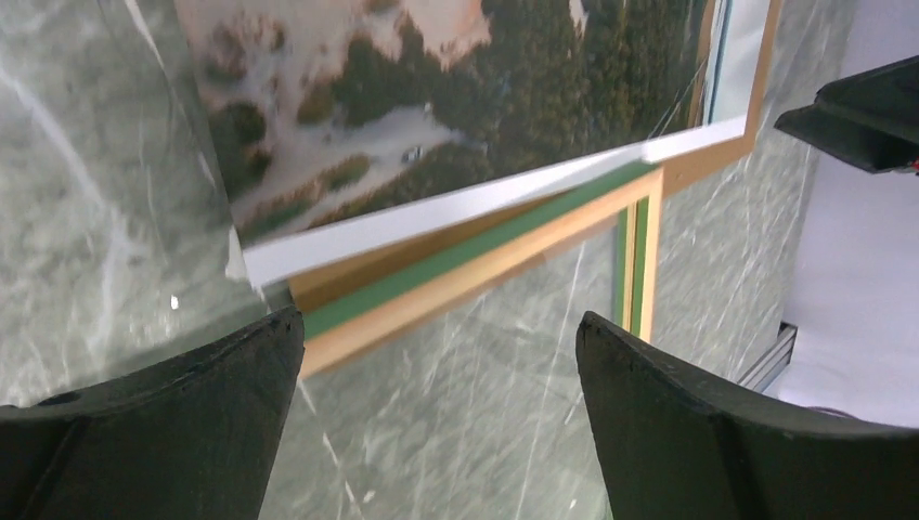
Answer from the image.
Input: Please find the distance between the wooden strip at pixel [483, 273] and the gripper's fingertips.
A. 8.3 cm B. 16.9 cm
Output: A
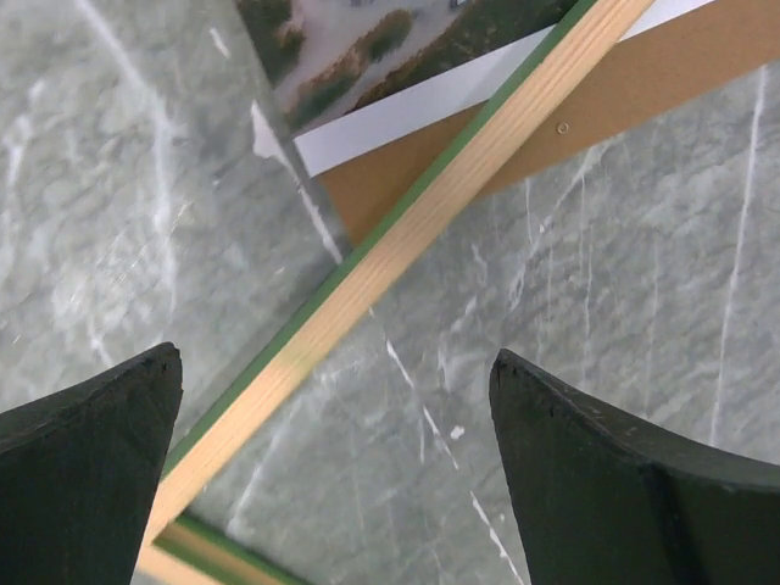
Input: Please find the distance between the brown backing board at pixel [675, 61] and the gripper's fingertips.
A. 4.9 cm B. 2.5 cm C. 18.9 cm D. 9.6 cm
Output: C
